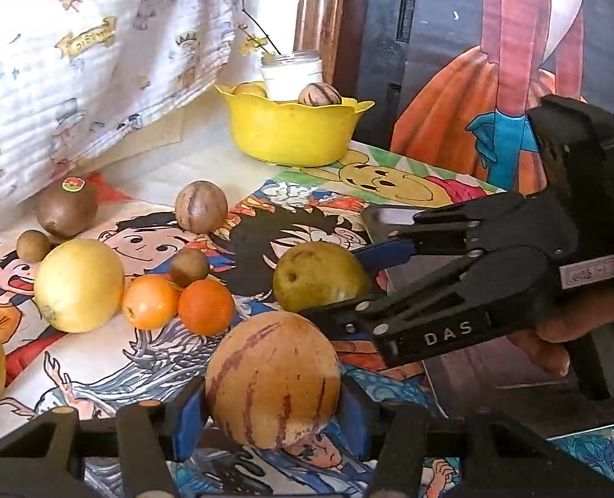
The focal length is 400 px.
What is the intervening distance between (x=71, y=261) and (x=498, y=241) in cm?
22.7

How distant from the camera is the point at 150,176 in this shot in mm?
447

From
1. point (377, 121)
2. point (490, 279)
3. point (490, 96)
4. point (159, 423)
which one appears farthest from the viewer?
point (377, 121)

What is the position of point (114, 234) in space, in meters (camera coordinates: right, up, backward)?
(-0.167, 0.016, -0.319)

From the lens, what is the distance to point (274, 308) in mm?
261

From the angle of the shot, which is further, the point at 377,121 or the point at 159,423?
the point at 377,121

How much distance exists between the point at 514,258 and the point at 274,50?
475 mm

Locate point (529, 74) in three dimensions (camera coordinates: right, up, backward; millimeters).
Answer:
(486, 387, -705)

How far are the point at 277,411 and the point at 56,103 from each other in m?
0.29

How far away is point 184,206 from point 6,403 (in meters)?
0.22

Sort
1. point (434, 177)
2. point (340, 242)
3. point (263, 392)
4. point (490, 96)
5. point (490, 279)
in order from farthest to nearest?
point (490, 96) > point (434, 177) > point (340, 242) > point (490, 279) > point (263, 392)

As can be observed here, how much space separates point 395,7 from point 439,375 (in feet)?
2.61

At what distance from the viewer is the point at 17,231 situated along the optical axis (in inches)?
11.11

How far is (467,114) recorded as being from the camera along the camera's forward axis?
78.8 centimetres

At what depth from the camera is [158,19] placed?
371 mm

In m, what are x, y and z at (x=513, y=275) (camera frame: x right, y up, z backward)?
(0.089, -0.009, -0.154)

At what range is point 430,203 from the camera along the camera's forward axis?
50.6 cm

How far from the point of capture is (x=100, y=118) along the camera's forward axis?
33.4 cm

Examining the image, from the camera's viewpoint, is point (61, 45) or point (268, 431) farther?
point (61, 45)

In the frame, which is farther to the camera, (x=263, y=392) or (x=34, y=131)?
(x=34, y=131)

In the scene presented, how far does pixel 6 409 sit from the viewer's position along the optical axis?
5.66 inches

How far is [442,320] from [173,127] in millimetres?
451

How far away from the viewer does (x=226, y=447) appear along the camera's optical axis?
0.510 ft
